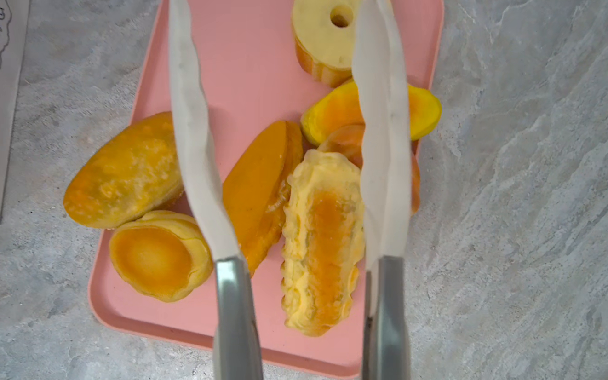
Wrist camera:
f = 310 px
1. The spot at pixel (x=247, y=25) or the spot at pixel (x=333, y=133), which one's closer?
The spot at pixel (x=333, y=133).
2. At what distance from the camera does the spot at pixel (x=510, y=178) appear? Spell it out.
Thirteen inches.
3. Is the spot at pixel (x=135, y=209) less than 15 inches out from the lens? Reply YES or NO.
YES.
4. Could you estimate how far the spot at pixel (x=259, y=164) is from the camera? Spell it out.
Ten inches.
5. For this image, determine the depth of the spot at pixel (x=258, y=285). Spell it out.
Eleven inches.
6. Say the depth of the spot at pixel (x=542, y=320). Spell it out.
Twelve inches.
